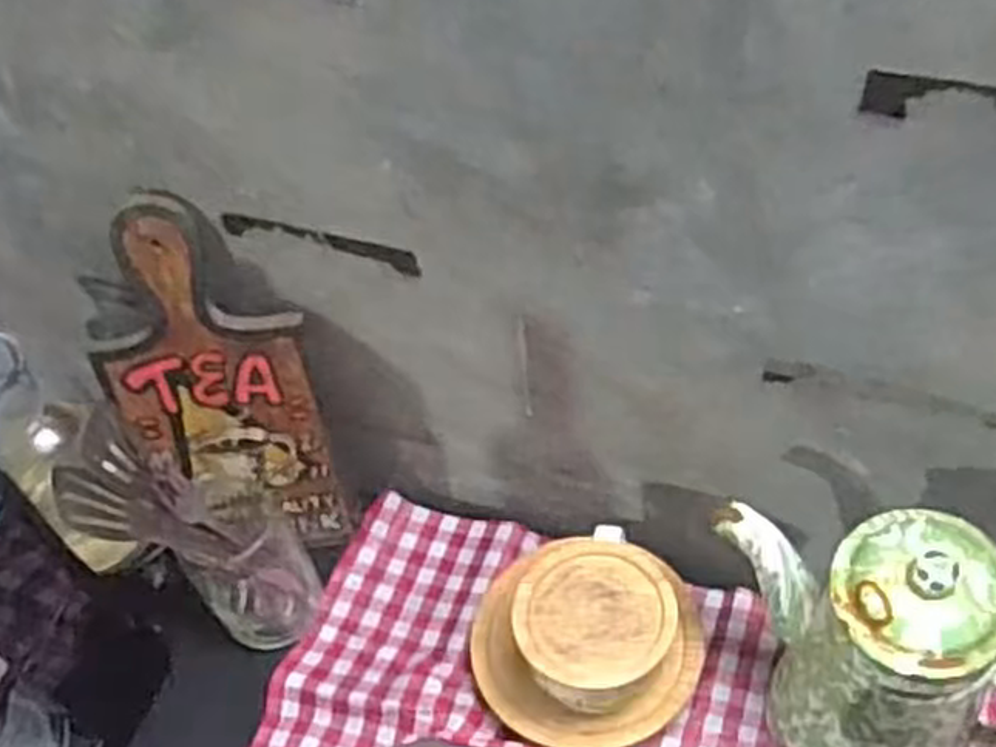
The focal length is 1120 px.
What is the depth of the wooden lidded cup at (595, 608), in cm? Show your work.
Endpoints: (601, 526), (601, 713)
Real span ~ 12.3 cm
Span in pixels = 713 - 526 = 187 px
Depth = focal length * real span / span in pixels = 1120 * 12.3 / 187 = 73.7 cm
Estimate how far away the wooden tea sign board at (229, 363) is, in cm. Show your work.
Endpoints: (86, 280), (348, 538)
Real span ~ 24.8 cm
Span in pixels = sqrt((348 - 86)**2 + (538 - 280)**2) = 368 px
Depth = focal length * real span / span in pixels = 1120 * 24.8 / 368 = 75.5 cm
